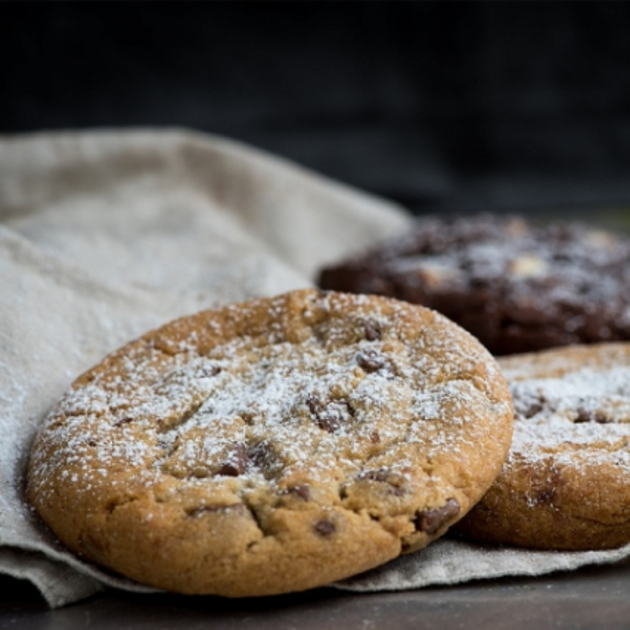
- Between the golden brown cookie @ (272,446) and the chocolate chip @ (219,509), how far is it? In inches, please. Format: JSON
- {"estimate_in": 0.7}
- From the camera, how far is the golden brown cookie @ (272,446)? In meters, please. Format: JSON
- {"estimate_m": 0.317}
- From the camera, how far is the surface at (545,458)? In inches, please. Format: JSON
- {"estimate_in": 13.0}
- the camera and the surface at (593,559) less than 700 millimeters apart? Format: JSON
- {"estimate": true}
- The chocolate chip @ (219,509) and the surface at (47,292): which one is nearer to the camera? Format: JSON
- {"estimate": "chocolate chip @ (219,509)"}
